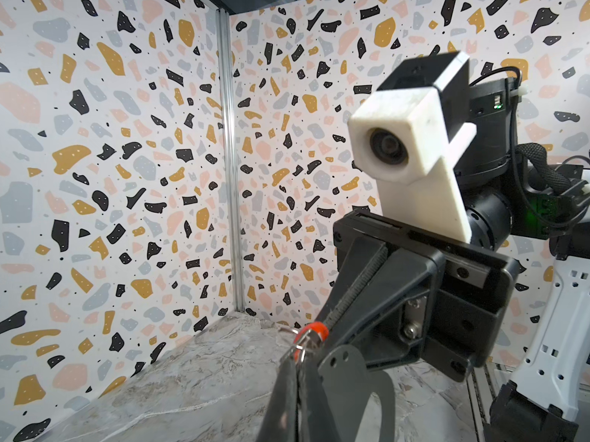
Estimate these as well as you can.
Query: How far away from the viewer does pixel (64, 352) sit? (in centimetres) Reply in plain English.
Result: It's roughly 51.8 centimetres from the lens.
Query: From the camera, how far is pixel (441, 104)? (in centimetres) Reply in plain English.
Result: I'd say 9.8 centimetres.
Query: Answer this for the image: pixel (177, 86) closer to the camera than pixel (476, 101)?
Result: Nope.
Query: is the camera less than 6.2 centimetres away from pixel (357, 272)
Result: Nope.
